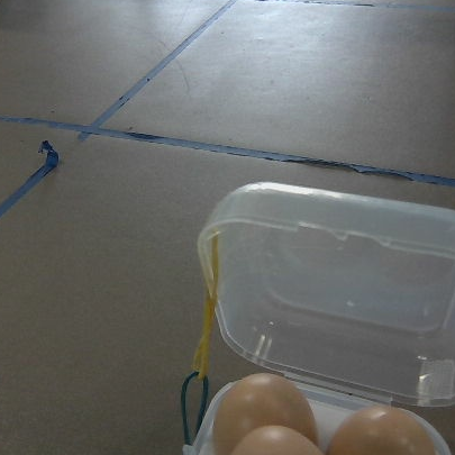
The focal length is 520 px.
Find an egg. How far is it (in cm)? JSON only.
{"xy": [380, 442], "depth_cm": 18.5}
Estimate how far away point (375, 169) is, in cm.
42.2
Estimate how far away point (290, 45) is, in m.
0.638
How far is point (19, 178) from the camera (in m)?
0.439
